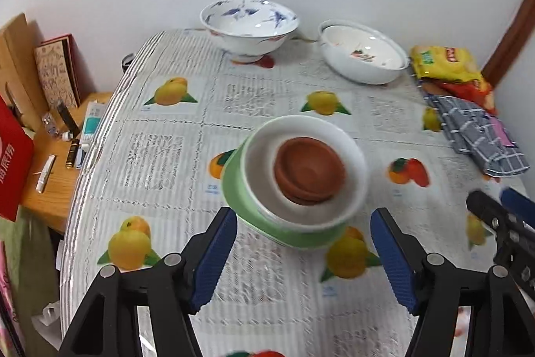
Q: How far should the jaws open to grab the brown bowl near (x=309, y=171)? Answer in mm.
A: 74 millimetres
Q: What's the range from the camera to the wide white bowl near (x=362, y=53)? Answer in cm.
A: 51.9 centimetres
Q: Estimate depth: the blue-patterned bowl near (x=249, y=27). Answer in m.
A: 0.451 metres
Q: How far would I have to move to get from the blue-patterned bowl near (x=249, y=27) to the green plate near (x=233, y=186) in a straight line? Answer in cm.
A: 36.6 centimetres
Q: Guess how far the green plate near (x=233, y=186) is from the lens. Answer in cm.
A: 23.4 centimetres
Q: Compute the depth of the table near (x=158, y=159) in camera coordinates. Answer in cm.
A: 26.5 centimetres
